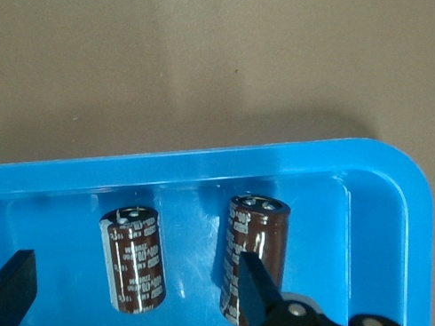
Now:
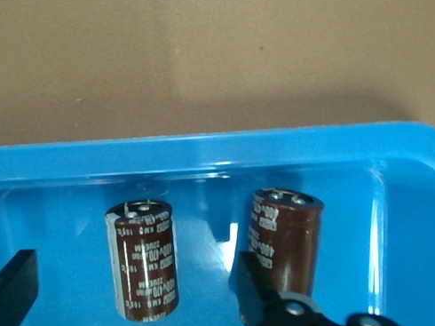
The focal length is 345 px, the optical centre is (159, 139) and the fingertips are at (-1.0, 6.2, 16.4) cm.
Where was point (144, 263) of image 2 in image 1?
[134, 263]
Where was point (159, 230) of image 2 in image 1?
[146, 234]
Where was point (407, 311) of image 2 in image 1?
[368, 300]
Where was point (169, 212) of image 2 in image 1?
[155, 218]
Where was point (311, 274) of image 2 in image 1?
[280, 269]
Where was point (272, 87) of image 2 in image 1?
[247, 105]
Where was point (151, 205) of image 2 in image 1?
[140, 211]
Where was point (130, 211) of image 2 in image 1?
[122, 217]
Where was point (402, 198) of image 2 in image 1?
[363, 203]
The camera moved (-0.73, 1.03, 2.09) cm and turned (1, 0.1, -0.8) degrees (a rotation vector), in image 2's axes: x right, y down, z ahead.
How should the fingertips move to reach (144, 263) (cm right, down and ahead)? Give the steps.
Match in image 1: (134, 263)
Lens distortion: small
Without the rotation = (134, 263) rotated by (-1, -0.1, 0.8) degrees = (131, 269)
Disparity in x = 131 - 144 = -13 px
Pixels from centre = 131 - 159 = -28 px
Depth = (focal length · move right - pixels from centre · move ahead) / disparity = (345 · (-0.73) - (-28) · 2.09) / (-13) = (-251.85 - (-58.52)) / (-13) = -193.33 / (-13) = 14.9 cm
Right of the camera = (x - centre x) · depth / focal length = (144 - 159) · 14.9 / 345 = -0.6 cm
Down from the camera = (y - centre y) · depth / focal length = (263 - 139) · 14.9 / 345 = 5.4 cm
From the fingertips = (right, down, depth) - fingertips = (-0.6, 5.4, 14.9) - (-1.0, 6.2, 16.4) = (0.4, -0.8, -1.5) cm
Would closing now pinch that exact spot? yes
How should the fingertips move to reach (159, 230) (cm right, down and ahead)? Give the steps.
Match in image 1: (146, 234)
Lens distortion: small
Without the rotation = (146, 234) rotated by (-1, -0.1, 0.8) degrees = (144, 240)
Disparity in x = 144 - 159 = -15 px
Pixels from centre = 144 - 159 = -15 px
Depth = (focal length · move right - pixels from centre · move ahead) / disparity = (345 · (-0.73) - (-15) · 2.09) / (-15) = (-251.85 - (-31.35)) / (-15) = -220.5 / (-15) = 14.7 cm
Right of the camera = (x - centre x) · depth / focal length = (159 - 159) · 14.7 / 345 = 0.0 cm
Down from the camera = (y - centre y) · depth / focal length = (230 - 139) · 14.7 / 345 = 3.9 cm
From the fingertips = (right, down, depth) - fingertips = (0.0, 3.9, 14.7) - (-1.0, 6.2, 16.4) = (1.0, -2.3, -1.7) cm
Would closing now pinch that exact spot? no
